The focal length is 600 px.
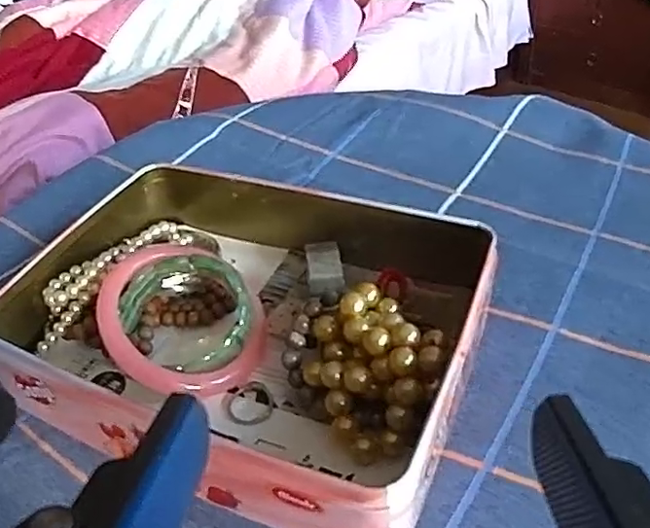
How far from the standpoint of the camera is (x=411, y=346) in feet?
0.73

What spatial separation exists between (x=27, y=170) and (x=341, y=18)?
58.3cm

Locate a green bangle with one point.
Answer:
(227, 343)

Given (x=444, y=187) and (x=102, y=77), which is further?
(x=102, y=77)

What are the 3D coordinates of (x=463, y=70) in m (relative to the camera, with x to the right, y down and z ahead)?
(0.360, -0.509, 1.480)

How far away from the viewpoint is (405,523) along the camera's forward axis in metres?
0.18

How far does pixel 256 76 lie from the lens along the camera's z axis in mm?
757

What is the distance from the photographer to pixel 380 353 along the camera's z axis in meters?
0.23

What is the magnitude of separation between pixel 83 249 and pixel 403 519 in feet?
0.68

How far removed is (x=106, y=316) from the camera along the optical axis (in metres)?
0.24

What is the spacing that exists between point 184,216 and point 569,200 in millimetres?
241

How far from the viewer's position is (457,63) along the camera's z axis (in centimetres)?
142.6

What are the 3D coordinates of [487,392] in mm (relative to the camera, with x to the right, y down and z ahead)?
(70, 56, 249)

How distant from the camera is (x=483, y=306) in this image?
0.24 metres

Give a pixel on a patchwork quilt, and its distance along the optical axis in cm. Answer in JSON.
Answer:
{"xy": [188, 27], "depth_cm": 85.1}

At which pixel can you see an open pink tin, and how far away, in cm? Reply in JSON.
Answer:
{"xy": [285, 489], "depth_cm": 18.0}

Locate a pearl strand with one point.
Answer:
(81, 280)

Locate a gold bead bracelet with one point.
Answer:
[378,358]

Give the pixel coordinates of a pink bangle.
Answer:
(178,368)

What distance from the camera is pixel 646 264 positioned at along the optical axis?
304mm

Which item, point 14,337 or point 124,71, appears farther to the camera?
point 124,71

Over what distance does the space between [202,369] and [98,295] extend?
0.06 m

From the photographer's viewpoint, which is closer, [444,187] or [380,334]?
[380,334]
